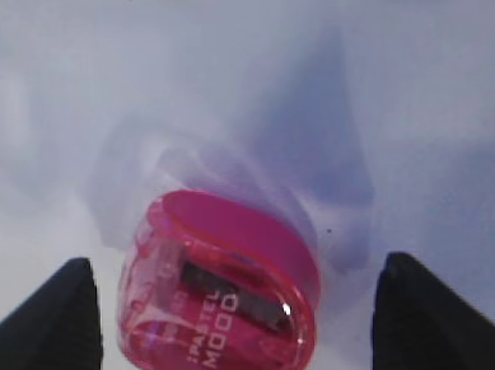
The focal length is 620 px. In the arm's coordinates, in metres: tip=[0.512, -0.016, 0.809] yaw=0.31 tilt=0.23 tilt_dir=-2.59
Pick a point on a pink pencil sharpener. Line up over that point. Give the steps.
Pink pencil sharpener: pixel (216, 310)
Going straight down, the gripper lands at: (231, 273)
Error right in the image: about -0.002 m
Error up in the image: about -0.006 m
Image right, in the arm's axes = (cos(yaw), sin(yaw)) = (cos(0.31), sin(0.31)) = (0.952, 0.305)
Image up, in the arm's axes = (-sin(yaw), cos(yaw)) = (-0.305, 0.952)
Move = error right * image right + error up * image up = -0.002 * (0.952, 0.305) + (-0.006) * (-0.305, 0.952) = (0.000, -0.006) m
New position = tip + move = (0.512, -0.016) + (0.000, -0.006) = (0.512, -0.022) m
Distance to move = sqrt(0.000^2 + (-0.006)^2) = 0.006 m
Lined up to begin with (within 0.02 m)? 0.006 < 0.02, so yes
